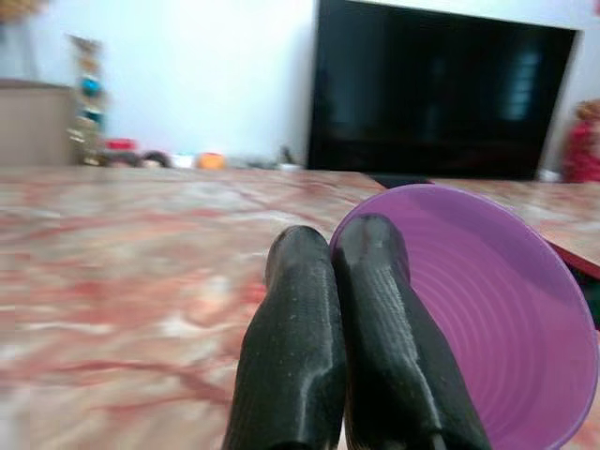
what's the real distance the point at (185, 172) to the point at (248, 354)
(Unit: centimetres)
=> Best guess: 92.3 centimetres.
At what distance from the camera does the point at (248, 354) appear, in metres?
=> It's about 0.062 metres away.
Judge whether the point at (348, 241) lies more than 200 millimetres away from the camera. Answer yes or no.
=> no
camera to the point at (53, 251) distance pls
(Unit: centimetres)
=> 47.6 centimetres.
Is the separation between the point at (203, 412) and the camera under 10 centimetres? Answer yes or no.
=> no
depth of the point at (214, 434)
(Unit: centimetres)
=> The depth is 24.9 centimetres.
